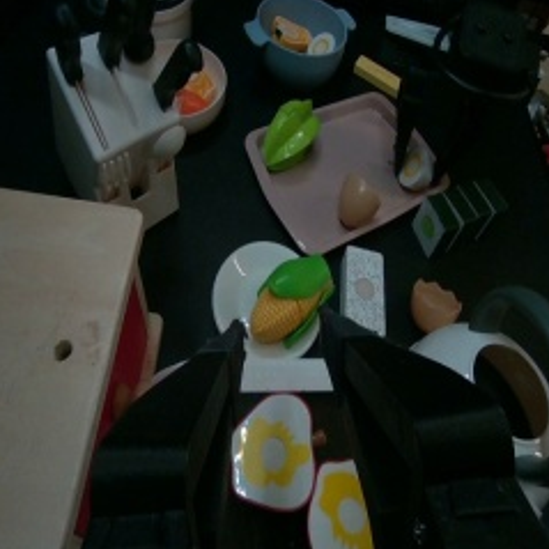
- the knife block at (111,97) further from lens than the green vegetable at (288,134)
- no
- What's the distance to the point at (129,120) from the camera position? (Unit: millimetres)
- roughly 311mm
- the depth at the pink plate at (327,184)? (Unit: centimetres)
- roughly 46.8cm
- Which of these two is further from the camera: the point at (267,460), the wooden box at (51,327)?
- the point at (267,460)
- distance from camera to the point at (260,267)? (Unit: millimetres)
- roughly 388mm
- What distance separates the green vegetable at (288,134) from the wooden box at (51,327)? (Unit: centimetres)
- roughly 32.6cm
